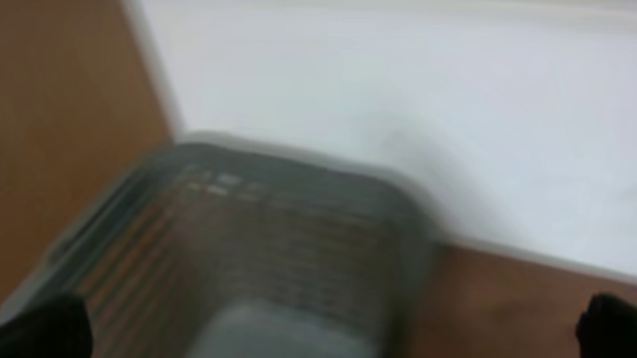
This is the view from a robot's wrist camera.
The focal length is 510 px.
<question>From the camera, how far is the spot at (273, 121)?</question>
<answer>Roughly 27.5 inches.</answer>
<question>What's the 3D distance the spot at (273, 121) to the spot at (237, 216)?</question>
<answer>Roughly 7.6 inches.</answer>
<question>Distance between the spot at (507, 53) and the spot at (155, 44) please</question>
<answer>Roughly 18.0 inches.</answer>
